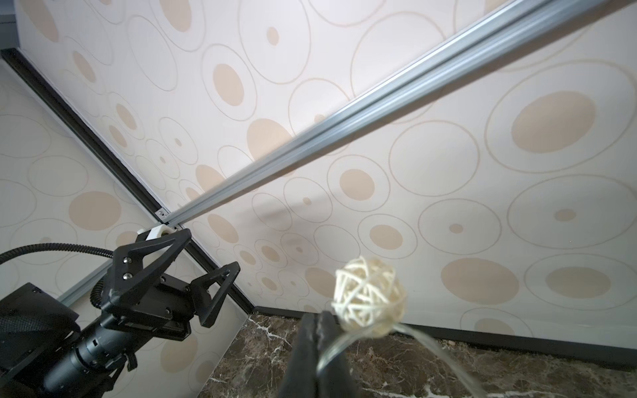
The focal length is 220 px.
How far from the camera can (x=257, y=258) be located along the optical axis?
0.66 m

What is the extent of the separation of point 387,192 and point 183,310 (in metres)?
0.32

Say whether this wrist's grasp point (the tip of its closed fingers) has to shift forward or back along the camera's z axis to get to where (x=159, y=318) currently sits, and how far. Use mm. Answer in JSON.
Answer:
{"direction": "forward", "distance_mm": 146}

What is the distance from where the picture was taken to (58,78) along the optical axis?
1.828ft

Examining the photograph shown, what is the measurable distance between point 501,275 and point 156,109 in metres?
0.69

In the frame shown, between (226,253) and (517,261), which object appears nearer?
(517,261)

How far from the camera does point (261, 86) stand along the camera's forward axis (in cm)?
32.8

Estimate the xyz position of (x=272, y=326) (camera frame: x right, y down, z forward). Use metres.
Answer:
(-0.138, 0.374, 0.696)

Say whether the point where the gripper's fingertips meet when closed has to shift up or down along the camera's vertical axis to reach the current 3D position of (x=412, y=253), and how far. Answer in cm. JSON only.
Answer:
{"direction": "down", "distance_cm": 4.1}

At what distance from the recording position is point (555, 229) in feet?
0.89

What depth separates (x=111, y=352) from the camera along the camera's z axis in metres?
0.24

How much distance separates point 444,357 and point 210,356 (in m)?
0.73

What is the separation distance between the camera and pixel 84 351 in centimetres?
23.2

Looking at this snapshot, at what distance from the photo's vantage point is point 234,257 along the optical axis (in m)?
0.71

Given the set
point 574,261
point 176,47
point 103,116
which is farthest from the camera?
point 103,116

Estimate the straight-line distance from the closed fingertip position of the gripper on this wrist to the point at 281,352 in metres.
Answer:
0.61

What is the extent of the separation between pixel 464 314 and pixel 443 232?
18.9 centimetres

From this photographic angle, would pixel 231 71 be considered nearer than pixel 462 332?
Yes

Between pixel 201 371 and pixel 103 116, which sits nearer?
pixel 103 116

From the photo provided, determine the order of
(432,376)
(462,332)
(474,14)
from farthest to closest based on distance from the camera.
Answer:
1. (462,332)
2. (432,376)
3. (474,14)

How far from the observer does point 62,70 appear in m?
0.53

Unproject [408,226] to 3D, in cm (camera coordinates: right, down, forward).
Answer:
(15.0, 4.4, 36.6)

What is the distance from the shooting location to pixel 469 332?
0.42 m

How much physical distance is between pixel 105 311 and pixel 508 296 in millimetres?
528

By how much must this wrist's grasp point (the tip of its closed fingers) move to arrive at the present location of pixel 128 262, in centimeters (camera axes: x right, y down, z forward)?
(-19.7, 1.3, 13.6)

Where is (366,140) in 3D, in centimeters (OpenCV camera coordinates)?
(6.9, -7.5, 31.0)

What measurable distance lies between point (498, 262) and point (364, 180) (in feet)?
0.75
